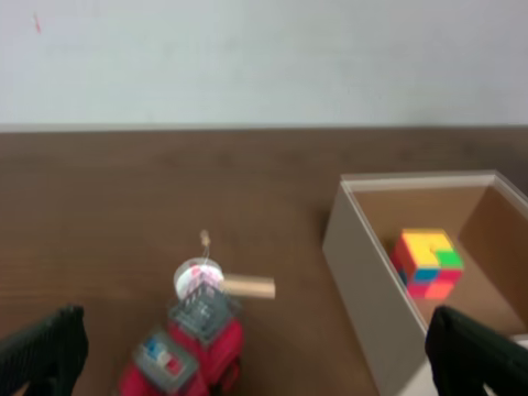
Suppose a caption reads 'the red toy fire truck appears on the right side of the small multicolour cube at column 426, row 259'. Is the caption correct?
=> no
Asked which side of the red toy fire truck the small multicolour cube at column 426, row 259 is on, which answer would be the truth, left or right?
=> right
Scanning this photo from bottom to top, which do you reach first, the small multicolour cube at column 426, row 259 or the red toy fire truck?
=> the red toy fire truck
